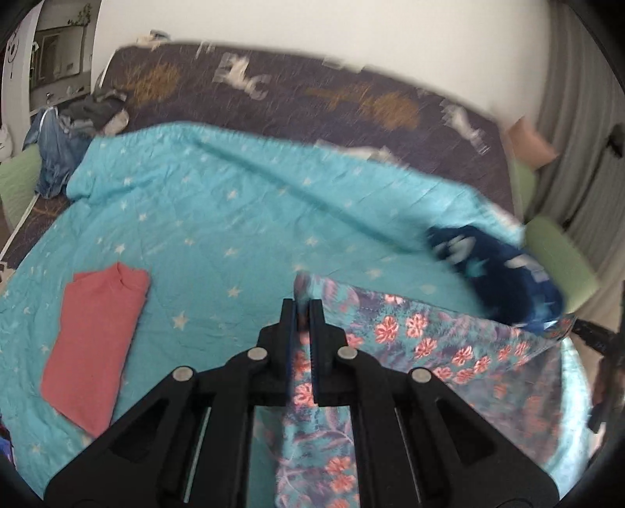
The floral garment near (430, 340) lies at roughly 14.7 centimetres from the camera.
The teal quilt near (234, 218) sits 50.9 centimetres from the camera.
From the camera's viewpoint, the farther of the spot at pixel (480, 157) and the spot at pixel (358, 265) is the spot at pixel (480, 157).
